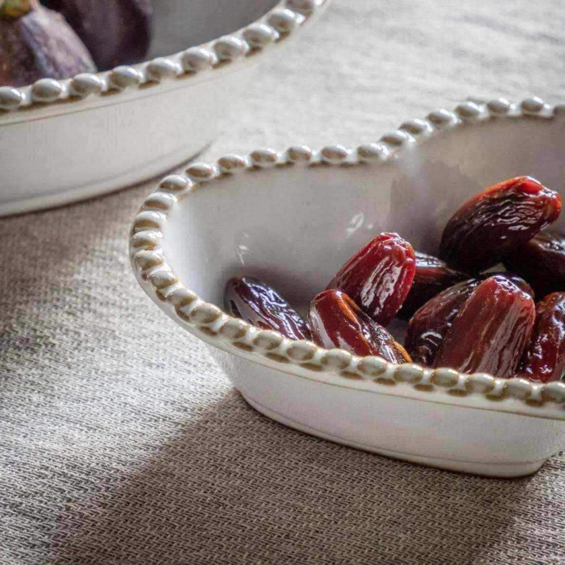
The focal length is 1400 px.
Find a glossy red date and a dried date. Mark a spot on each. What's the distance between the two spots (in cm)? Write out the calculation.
Glossy red date: pixel (351, 328), depth ≈ 39.2 cm
Dried date: pixel (497, 222), depth ≈ 43.7 cm
Difference across the image ≈ 5.7 cm
Depth difference = 43.7 − 39.2 = 4.5 cm
Total distance = √(difference across the image² + depth difference²) = √(5.7² + 4.5²) = 7.3 cm
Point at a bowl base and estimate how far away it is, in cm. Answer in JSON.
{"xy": [411, 457], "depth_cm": 40.0}
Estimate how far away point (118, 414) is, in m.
0.43
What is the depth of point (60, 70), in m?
0.51
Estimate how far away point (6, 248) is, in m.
0.50
